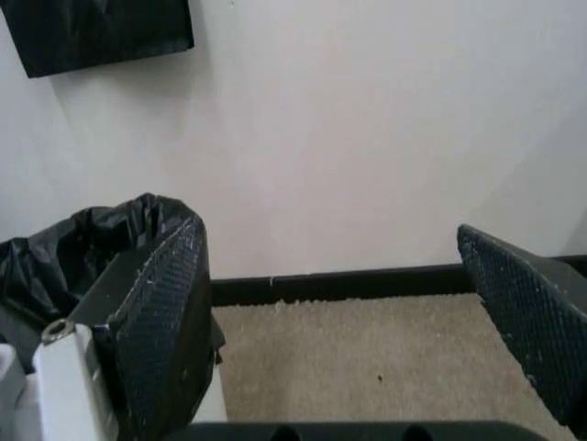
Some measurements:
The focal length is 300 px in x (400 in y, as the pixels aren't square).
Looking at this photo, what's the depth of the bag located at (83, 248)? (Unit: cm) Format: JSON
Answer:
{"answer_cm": 38.4}
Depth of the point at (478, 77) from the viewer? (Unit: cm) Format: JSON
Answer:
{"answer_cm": 45.7}
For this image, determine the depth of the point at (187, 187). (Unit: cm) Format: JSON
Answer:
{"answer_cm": 58.4}
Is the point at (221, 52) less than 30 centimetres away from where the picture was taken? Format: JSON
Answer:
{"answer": false}
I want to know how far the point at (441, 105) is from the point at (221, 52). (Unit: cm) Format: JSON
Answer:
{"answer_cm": 36.4}
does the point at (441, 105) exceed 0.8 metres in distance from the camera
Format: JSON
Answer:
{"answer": false}
